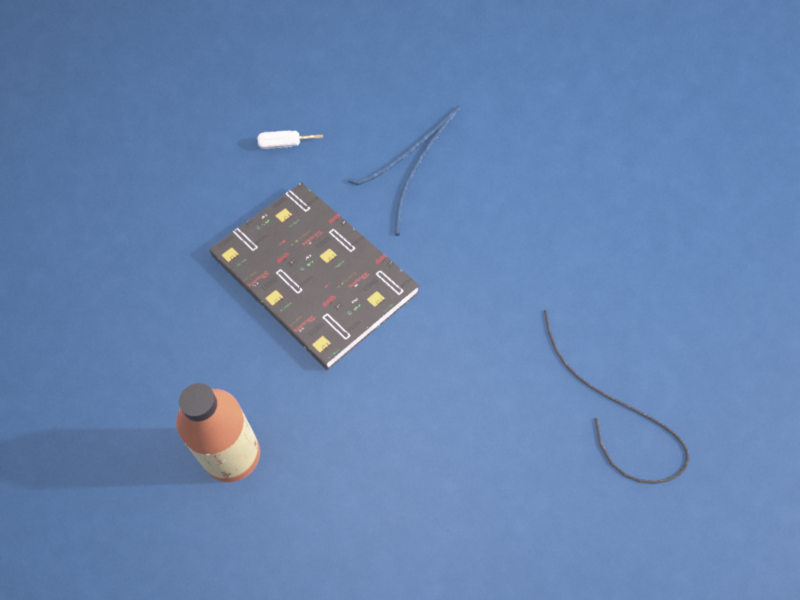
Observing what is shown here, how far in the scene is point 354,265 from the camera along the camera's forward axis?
856mm

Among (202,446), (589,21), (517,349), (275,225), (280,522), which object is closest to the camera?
(202,446)

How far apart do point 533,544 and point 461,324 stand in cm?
24.6

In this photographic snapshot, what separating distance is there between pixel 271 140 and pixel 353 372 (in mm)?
335

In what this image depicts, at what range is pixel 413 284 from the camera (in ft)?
2.764

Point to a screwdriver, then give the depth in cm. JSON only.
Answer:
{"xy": [281, 139], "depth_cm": 94.9}

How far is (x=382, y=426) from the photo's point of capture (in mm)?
776

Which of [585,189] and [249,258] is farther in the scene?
[585,189]

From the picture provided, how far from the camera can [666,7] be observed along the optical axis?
43.07 inches

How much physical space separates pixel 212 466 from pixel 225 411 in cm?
7.8

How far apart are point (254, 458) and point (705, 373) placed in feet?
1.590

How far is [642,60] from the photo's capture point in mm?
1040

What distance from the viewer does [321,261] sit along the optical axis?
0.858 m

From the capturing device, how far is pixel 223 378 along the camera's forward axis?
0.804m

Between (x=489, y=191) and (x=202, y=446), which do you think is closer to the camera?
(x=202, y=446)

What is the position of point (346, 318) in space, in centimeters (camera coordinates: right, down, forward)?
(-5.9, 2.0, 82.1)

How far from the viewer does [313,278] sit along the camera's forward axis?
0.847 meters

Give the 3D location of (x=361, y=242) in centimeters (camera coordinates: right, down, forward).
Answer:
(-4.5, -6.7, 87.1)
